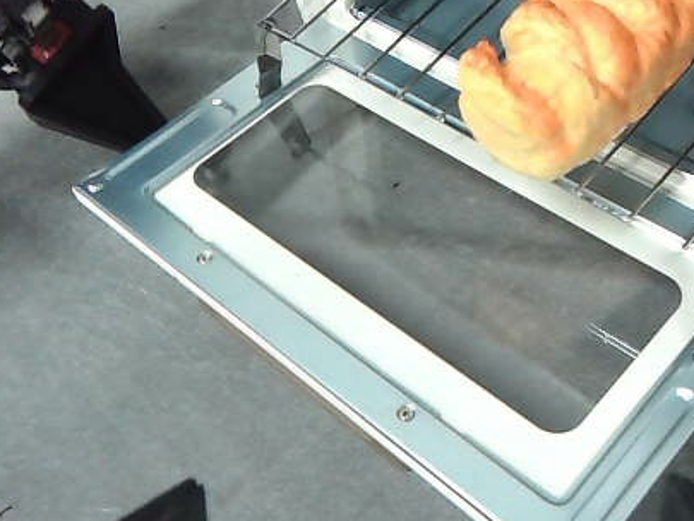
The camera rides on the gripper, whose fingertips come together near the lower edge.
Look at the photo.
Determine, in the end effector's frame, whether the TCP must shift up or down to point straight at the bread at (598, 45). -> up
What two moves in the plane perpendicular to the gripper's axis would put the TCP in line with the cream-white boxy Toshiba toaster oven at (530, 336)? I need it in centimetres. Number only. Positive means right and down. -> (4.5, 6.7)
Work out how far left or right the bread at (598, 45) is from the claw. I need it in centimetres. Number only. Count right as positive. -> 5.7
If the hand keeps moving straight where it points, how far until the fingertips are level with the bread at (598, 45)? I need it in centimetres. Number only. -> 18.0
